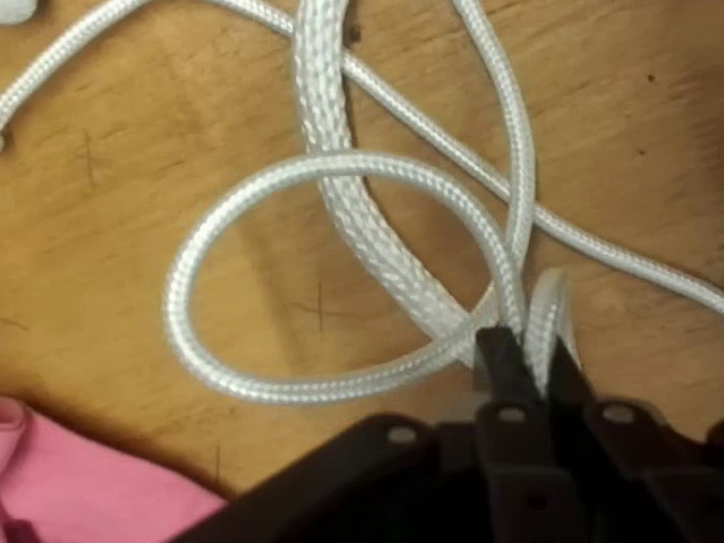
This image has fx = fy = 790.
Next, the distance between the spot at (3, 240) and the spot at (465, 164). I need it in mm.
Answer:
The distance is about 152 mm.
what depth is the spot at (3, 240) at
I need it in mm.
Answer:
259 mm or so.
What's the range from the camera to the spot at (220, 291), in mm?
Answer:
It's 253 mm away.
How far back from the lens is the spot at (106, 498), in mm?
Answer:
About 271 mm from the camera.
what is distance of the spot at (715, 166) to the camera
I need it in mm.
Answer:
Roughly 218 mm from the viewpoint.
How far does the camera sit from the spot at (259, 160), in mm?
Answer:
Approximately 239 mm.
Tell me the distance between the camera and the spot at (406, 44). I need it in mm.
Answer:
223 mm or so.
